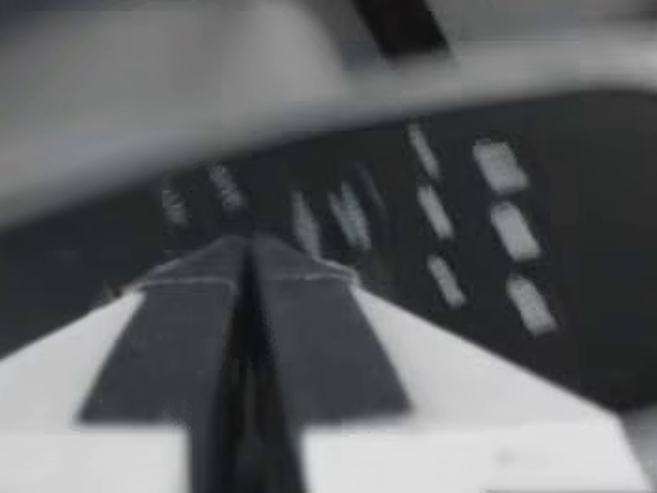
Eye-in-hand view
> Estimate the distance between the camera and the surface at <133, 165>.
9.5 inches
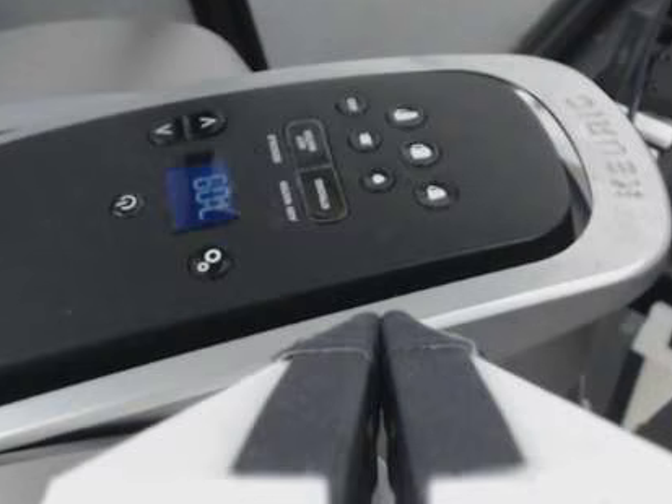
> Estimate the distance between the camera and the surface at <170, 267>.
10.0 inches
